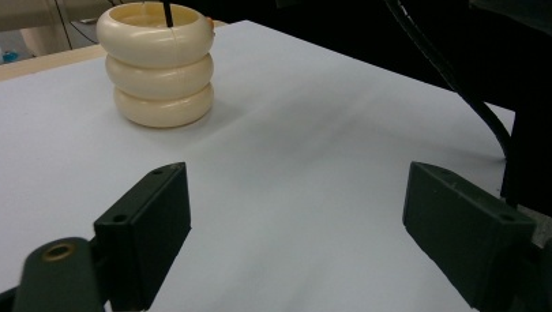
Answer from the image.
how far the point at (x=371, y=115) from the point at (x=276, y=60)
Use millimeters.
~186 millimeters.
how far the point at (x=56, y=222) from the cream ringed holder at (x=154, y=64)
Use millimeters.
~145 millimeters.
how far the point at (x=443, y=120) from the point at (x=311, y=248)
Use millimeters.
~284 millimeters.
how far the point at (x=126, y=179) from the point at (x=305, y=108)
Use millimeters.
~222 millimeters.
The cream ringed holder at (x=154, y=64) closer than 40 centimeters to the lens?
Yes.
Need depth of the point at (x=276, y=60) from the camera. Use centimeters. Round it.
~48 centimeters.
